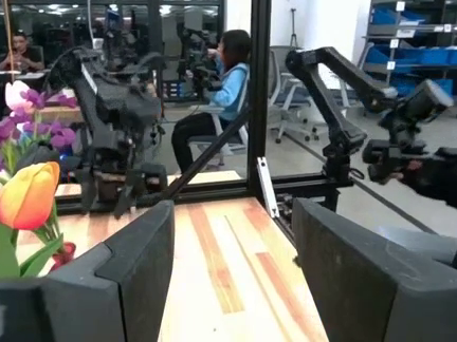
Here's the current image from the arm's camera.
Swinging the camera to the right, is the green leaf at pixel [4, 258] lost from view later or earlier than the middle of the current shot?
Earlier.
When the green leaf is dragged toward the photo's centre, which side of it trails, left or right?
Left.
